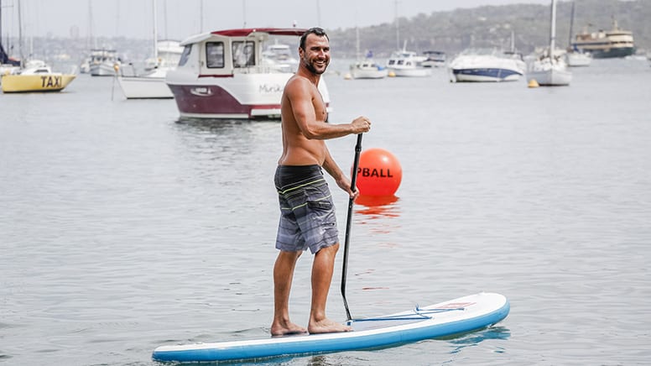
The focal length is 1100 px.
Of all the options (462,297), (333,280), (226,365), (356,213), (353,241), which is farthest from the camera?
(356,213)

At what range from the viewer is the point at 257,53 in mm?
34219

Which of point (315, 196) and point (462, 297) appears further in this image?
point (462, 297)

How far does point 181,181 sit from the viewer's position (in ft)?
61.0

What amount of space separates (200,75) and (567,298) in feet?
85.6

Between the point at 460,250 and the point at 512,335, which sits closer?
the point at 512,335

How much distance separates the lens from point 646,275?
10141 millimetres

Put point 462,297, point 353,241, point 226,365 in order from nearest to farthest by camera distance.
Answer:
point 226,365 → point 462,297 → point 353,241

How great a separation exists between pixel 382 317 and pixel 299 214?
117 cm

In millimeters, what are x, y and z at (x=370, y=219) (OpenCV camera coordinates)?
(569, 463, 14008)

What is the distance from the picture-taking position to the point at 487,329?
8.20m

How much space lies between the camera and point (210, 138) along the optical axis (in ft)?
93.5

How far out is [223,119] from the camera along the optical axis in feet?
119

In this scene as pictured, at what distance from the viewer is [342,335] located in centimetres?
742

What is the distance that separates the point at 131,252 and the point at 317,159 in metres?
4.87

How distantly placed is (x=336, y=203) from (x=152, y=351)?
8.20 m

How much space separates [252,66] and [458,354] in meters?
27.0

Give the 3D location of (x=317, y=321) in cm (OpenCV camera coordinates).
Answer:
(-5, 94, 746)

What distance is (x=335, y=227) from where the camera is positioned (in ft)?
24.1

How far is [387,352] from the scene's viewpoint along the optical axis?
756 centimetres

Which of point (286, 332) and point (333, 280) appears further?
point (333, 280)

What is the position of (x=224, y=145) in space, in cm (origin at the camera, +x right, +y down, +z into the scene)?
(-240, -89, 2627)

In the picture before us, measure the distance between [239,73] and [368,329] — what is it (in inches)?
1042
